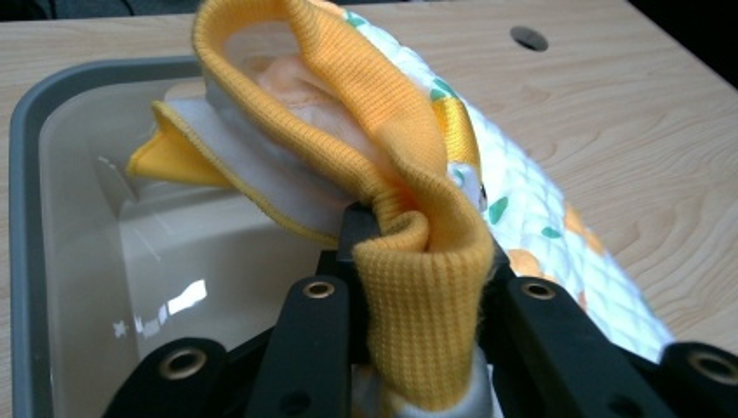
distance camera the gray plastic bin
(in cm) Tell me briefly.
Depth: 19.4 cm.
